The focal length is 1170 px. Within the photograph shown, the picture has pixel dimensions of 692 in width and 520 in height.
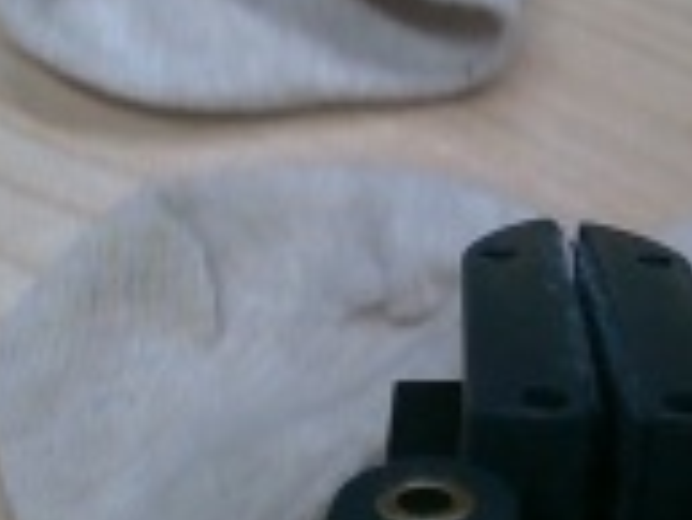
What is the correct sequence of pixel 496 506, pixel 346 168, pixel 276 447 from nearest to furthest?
pixel 496 506, pixel 276 447, pixel 346 168

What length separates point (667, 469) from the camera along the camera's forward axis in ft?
0.247

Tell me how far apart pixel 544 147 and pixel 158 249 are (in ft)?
0.194

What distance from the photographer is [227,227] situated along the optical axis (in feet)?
0.520

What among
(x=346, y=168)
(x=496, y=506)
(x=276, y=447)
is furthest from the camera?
(x=346, y=168)

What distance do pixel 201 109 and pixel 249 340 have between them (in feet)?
0.151

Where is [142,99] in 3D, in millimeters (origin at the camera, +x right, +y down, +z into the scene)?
(-29, -24, 177)

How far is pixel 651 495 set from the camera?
0.248 feet

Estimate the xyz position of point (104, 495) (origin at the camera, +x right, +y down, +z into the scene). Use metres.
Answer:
(-0.026, 0.026, 0.130)

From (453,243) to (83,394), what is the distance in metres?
0.051

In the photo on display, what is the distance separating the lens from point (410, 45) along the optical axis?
0.179 metres

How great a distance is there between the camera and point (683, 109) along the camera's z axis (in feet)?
0.579

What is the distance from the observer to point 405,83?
0.584 feet

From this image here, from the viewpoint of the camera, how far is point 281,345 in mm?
145

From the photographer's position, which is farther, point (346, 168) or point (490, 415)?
point (346, 168)

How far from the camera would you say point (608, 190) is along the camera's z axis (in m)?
0.168

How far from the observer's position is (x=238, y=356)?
146mm

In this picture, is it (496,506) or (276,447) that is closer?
(496,506)

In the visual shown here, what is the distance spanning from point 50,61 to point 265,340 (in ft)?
0.201

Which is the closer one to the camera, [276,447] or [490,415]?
[490,415]

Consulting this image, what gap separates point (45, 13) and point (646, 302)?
0.393ft

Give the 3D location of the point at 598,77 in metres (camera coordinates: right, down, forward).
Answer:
(0.040, -0.029, 0.181)
